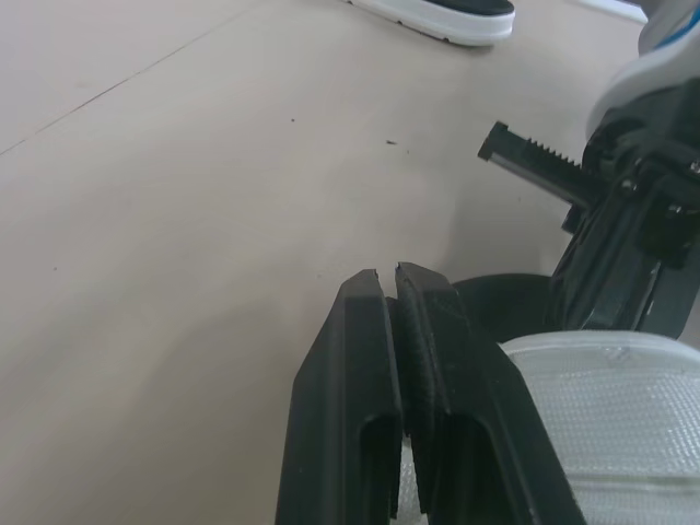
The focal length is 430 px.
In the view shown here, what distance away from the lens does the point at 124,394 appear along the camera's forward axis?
0.124 m

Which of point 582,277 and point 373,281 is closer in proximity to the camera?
point 373,281

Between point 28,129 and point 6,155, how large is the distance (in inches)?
0.86

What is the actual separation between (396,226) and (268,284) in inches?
2.54

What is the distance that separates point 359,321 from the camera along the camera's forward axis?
0.228 feet

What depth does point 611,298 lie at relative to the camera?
11.3 centimetres

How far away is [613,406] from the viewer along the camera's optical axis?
80 mm

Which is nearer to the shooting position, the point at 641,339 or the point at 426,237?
the point at 641,339

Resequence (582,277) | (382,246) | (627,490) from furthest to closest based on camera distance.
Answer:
(382,246), (582,277), (627,490)

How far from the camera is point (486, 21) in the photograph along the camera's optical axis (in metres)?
0.323

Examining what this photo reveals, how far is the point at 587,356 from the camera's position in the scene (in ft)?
0.288

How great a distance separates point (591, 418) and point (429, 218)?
0.422ft

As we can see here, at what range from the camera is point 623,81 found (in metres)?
0.136

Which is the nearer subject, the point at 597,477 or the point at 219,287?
the point at 597,477

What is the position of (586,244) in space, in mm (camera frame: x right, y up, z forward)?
(68, 5, 123)

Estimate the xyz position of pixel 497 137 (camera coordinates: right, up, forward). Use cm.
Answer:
(5.4, 4.6, 15.9)

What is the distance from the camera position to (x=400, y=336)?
0.072m

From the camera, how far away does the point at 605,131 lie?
0.137 metres

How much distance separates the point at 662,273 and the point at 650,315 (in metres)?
0.011

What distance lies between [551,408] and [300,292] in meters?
0.097

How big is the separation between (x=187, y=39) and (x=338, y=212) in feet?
0.625

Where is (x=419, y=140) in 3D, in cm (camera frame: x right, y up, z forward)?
(3.8, 6.8, 24.1)

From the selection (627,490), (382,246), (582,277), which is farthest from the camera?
(382,246)
